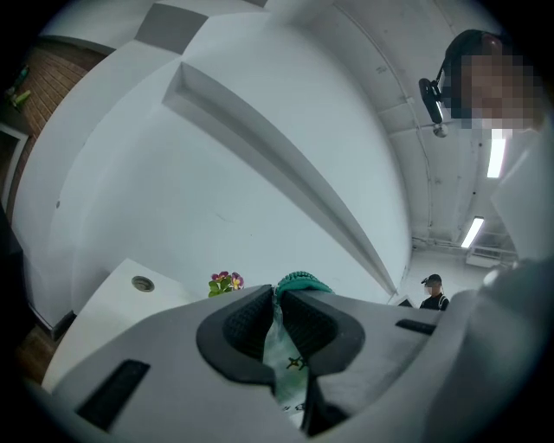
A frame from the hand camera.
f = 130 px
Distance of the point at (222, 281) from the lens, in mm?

About 348 millimetres from the camera.

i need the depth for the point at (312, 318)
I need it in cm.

It's about 6.7 centimetres away.

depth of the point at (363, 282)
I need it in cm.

Somewhere near 139.9 centimetres.

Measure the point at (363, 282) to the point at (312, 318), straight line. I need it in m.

About 1.867 metres apart.

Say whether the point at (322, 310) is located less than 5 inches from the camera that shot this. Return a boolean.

True

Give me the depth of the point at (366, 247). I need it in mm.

Roughly 1182 millimetres from the viewpoint.

